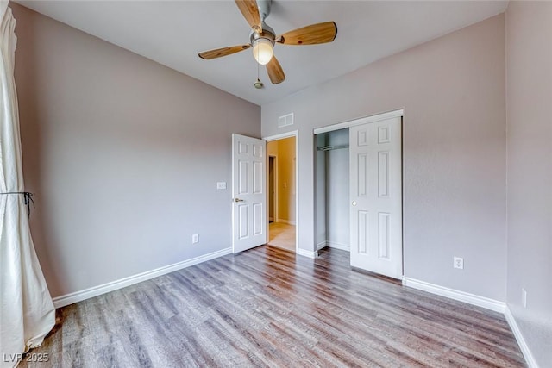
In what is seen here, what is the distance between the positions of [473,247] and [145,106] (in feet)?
13.3

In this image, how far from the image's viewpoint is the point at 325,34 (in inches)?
63.8

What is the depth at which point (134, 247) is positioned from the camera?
2.58 metres

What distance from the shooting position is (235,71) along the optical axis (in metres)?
2.90

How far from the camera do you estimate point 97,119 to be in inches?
91.1

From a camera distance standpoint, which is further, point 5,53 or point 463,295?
point 463,295

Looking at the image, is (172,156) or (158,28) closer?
(158,28)

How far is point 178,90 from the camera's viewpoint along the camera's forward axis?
117 inches

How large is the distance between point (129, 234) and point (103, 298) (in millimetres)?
690

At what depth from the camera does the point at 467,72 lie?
6.81 ft

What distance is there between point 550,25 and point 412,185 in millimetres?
1526

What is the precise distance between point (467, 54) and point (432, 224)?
177 centimetres

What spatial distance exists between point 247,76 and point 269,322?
10.1 feet

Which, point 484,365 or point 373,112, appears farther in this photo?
point 373,112

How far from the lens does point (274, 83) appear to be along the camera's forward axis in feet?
7.39

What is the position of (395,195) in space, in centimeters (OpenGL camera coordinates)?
(149, -14, -259)

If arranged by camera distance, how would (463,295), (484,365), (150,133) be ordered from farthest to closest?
(150,133)
(463,295)
(484,365)

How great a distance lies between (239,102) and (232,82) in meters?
0.57

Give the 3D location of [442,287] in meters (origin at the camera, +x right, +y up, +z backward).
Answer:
(1.79, -1.12, -2.24)

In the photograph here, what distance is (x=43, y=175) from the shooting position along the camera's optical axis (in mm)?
1992

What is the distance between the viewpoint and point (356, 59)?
264cm

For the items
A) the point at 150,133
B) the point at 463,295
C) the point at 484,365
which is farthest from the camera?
the point at 150,133

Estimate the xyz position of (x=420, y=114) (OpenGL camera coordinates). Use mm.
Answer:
(1645, 796, -2359)
